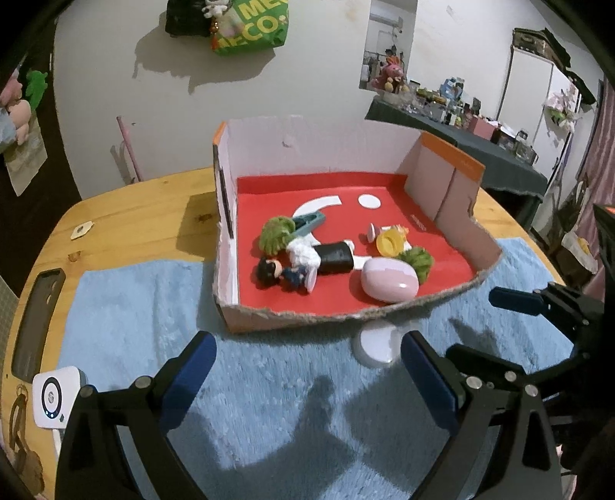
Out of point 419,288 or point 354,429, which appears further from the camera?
point 419,288

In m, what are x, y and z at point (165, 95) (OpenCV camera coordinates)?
(-0.690, -0.819, 0.771)

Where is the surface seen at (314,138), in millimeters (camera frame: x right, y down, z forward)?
(10, -163, 275)

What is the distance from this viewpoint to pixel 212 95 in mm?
860

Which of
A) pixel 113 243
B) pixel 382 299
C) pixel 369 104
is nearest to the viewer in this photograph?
pixel 382 299

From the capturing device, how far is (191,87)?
79.3 cm

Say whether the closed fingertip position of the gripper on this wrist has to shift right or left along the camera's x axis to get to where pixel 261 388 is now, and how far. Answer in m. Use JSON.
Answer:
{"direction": "left", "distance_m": 0.032}

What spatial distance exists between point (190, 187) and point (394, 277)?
0.332 meters

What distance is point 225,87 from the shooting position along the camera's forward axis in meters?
0.847

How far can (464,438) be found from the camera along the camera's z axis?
0.040 meters

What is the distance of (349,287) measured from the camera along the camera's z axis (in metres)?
0.208

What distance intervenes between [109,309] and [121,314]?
2.0 centimetres

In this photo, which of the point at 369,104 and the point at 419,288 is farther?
the point at 369,104

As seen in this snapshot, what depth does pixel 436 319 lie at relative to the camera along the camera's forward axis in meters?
0.197

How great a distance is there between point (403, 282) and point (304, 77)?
3.906 feet

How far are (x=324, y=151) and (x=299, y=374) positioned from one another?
0.876ft

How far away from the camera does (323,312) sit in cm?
18.7

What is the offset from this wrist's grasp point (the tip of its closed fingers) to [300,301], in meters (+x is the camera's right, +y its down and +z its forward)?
(-0.006, -0.004, 0.063)

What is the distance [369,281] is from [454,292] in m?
0.073

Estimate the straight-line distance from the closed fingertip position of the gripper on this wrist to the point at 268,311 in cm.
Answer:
2.7

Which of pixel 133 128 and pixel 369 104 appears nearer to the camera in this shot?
pixel 133 128

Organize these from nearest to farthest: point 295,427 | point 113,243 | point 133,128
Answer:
point 295,427 → point 113,243 → point 133,128

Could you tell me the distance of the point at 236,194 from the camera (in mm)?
300

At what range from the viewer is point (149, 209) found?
29.3 cm

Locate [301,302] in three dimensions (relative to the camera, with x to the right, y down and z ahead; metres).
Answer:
(-0.005, 0.031, 0.194)

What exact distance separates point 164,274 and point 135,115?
120.1 cm

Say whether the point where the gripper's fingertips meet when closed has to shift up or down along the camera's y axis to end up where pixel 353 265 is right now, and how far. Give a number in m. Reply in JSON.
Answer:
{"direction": "up", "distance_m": 0.034}
